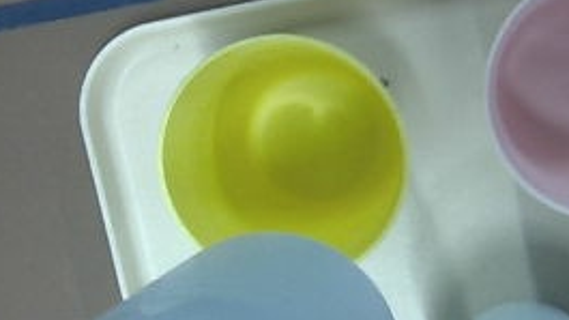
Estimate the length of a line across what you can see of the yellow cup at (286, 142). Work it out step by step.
True span: about 7.5 cm
Edge pixels: (165, 132), (404, 152)
Span in pixels = sqrt((404 - 165)^2 + (152 - 132)^2) = 240 px
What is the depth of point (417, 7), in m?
0.361
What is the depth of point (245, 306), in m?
0.161
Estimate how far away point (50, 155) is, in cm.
38.1
